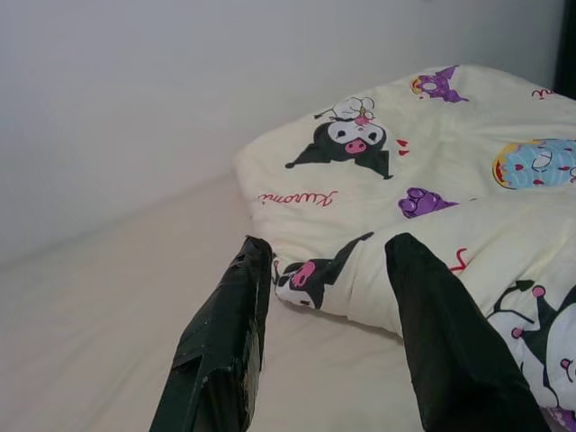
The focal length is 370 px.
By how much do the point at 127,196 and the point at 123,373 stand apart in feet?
1.517

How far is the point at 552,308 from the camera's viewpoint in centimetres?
33.4

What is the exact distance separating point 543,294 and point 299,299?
11.34 inches

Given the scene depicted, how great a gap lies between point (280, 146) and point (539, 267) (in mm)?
552

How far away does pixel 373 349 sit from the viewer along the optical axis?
478mm

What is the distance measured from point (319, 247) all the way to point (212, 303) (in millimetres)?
490

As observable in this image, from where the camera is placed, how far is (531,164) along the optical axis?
0.572 metres

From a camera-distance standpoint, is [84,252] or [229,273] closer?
[229,273]

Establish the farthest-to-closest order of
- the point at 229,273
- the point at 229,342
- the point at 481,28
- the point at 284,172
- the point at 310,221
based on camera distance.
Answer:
the point at 481,28
the point at 284,172
the point at 310,221
the point at 229,273
the point at 229,342

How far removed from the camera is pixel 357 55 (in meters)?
0.870

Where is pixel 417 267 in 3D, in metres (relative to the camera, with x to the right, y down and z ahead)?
(0.030, 0.012, 0.089)

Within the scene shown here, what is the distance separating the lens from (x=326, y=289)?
1.558 ft

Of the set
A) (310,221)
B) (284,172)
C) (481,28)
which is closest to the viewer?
(310,221)

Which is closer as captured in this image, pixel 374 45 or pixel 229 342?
pixel 229 342

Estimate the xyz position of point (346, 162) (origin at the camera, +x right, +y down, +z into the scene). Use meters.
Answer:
(0.108, -0.105, 0.713)

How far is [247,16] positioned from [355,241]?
1.913ft

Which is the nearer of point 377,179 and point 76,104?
point 377,179

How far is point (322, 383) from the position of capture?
46.5cm

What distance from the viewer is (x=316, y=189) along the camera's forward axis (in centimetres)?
67.9

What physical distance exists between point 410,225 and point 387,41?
1.977 ft

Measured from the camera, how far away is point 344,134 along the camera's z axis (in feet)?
2.521

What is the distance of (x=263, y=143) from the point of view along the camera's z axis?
82.3 centimetres

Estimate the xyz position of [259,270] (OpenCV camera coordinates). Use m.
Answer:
(-0.008, 0.013, 0.090)
